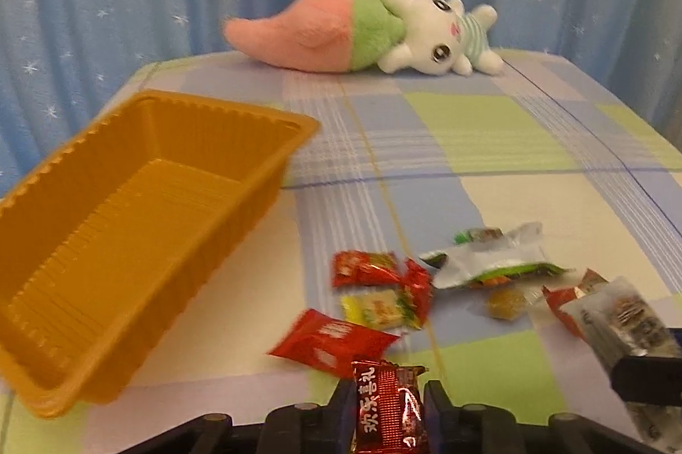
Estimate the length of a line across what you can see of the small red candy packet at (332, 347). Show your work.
Real size ≈ 2.9 cm
Endpoints: (325, 371), (341, 320)
Apparent size = √((341 − 325)² + (371 − 320)²) = 53 px
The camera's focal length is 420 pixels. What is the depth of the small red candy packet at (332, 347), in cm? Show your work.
Depth = focal length × real size / apparent size = 420 × 2.9 / 53 = 23.0 cm
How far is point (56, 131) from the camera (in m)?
0.626
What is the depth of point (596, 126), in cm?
48.9
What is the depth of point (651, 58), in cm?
74.2
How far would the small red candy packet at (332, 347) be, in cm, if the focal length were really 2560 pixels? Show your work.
Depth = focal length × real size / apparent size = 2560 × 2.9 / 53 = 140.1 cm
